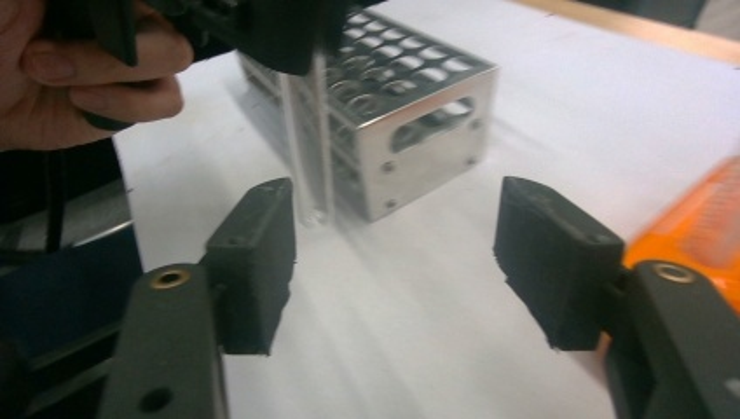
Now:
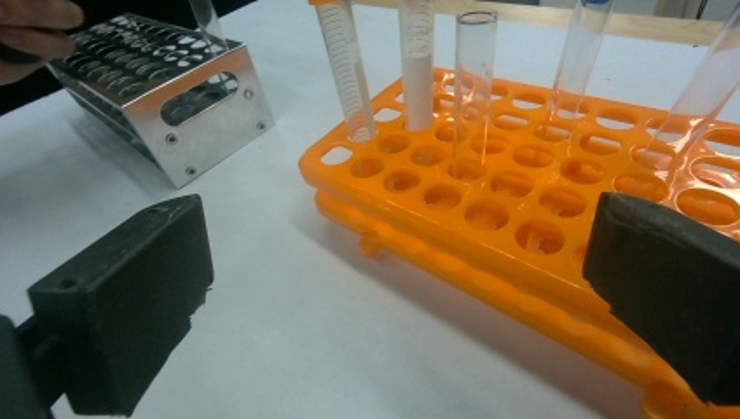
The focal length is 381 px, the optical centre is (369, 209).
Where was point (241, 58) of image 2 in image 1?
[489, 83]
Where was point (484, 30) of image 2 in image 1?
out of view
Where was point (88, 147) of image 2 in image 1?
[256, 133]
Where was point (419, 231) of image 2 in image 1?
out of view
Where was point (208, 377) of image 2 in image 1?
out of view
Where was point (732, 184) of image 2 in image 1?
out of view
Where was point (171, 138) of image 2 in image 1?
[388, 167]
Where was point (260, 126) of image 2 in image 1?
[469, 161]
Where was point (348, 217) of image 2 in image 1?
hidden
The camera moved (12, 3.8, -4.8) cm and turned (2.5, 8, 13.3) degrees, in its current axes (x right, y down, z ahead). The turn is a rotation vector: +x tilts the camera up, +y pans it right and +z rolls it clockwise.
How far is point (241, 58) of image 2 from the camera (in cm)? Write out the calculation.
Match in image 1: (489, 83)
Lens distortion: small
Without the rotation = (489, 83) rotated by (-2.5, -8, -13.3) degrees = (403, 87)
Shift in x = 403 - 241 = 162 px
Pixels from centre = 403 - 369 = 34 px
Depth = (focal length * move right - pixels from centre * move ahead) / shift = (381 * 12 - 34 * (-4.8)) / 162 = (4572 - (-163.2)) / 162 = 4735.2 / 162 = 29.2 cm
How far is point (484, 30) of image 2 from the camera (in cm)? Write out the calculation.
Match in image 1: out of view, so can't triangulate
Depth ≈ 14.1 cm
